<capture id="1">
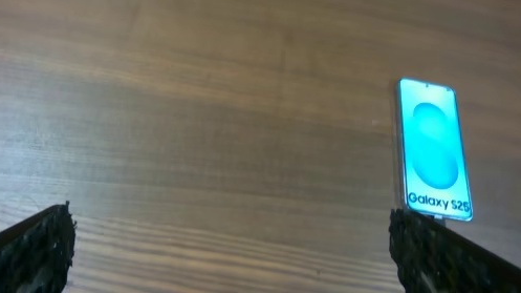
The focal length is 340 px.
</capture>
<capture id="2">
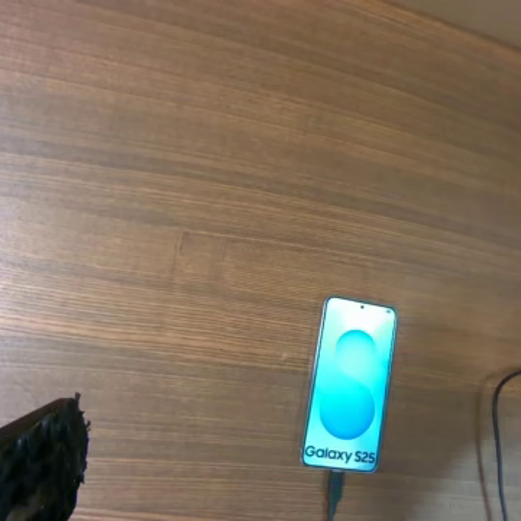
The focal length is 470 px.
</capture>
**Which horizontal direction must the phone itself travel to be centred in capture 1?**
left

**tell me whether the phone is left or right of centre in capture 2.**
right

